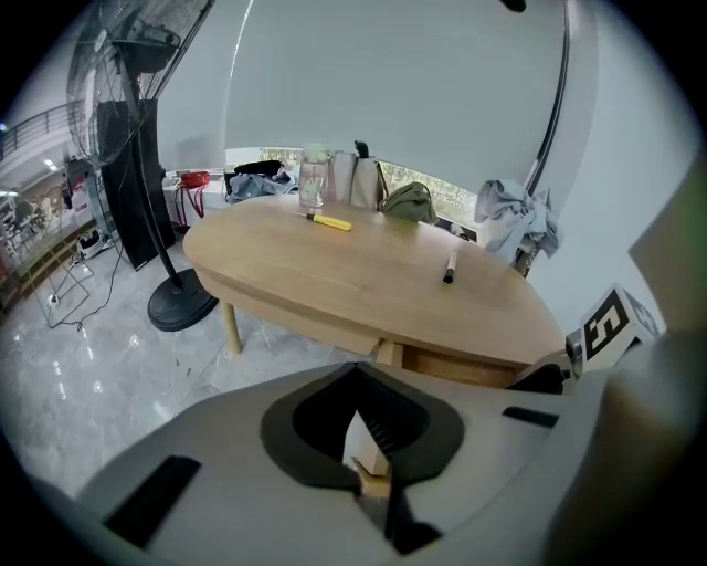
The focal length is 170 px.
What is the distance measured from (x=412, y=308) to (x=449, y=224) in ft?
2.66

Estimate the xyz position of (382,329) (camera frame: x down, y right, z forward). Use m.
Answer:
(0.056, 0.035, 0.188)

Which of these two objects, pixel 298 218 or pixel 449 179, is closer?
pixel 298 218

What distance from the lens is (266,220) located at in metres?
0.36

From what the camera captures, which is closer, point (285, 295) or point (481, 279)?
point (285, 295)

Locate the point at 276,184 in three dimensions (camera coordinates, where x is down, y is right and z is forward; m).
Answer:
(-0.447, -0.345, 0.655)

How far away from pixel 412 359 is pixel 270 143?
1.11 meters

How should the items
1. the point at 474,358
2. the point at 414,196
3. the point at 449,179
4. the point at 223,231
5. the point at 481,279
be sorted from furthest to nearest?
the point at 449,179 > the point at 414,196 > the point at 481,279 > the point at 223,231 > the point at 474,358

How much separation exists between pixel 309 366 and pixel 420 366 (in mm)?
416

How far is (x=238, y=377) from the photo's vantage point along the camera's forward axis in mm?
450

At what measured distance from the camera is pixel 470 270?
35.8 cm

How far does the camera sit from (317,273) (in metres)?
0.24

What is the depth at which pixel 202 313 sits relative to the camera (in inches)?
22.46

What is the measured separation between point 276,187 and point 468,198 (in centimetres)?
103.6

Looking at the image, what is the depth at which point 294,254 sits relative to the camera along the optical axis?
269 mm

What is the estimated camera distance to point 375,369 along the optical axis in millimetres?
96

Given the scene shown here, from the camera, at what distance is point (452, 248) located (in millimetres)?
445
